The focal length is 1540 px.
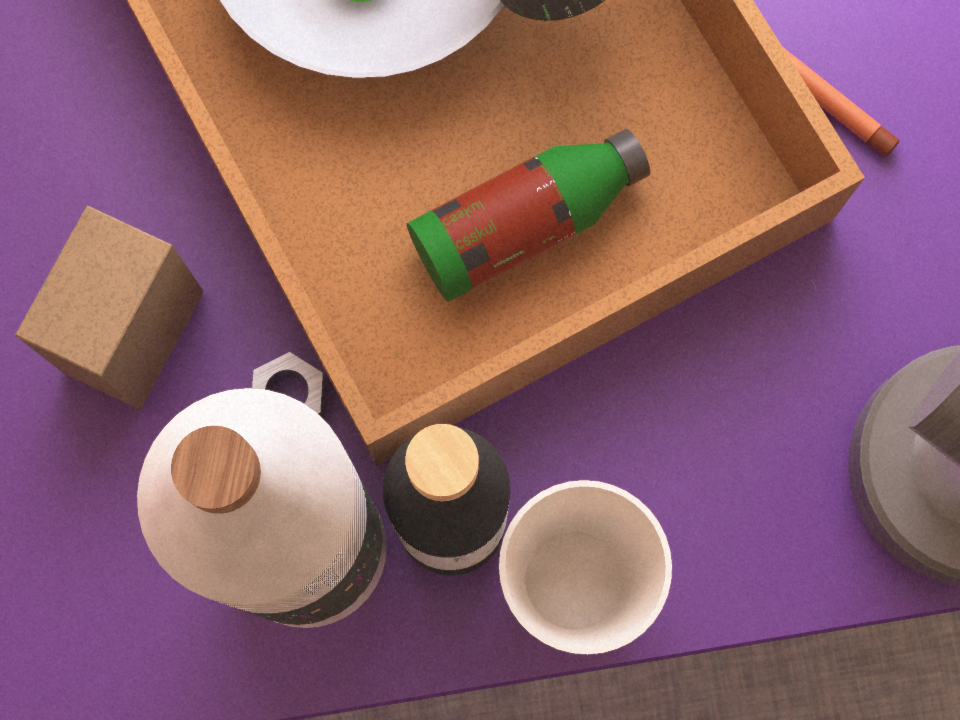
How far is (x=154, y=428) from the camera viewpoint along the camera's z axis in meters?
0.869

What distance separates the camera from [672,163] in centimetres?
89.9

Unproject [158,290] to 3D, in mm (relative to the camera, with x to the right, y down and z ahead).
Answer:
(-168, -36, 805)

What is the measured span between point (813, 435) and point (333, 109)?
1.100 feet

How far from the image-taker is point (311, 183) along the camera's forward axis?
896 millimetres

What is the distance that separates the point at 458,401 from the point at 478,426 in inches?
2.43

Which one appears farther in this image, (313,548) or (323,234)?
(323,234)

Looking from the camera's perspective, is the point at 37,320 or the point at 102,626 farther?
the point at 102,626

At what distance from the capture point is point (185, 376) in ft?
2.871

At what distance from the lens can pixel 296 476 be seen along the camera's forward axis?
0.593m

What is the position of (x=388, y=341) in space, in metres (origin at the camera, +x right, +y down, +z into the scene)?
(-0.052, -0.011, 0.876)

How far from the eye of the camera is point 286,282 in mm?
809

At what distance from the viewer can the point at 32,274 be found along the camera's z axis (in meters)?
0.888

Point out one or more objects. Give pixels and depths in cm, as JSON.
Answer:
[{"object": "box", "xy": [112, 307], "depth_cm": 78.6}]

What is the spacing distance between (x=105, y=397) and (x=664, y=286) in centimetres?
32.1

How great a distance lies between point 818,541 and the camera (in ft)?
2.807

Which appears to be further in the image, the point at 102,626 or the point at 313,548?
the point at 102,626

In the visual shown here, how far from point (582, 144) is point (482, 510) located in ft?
0.947
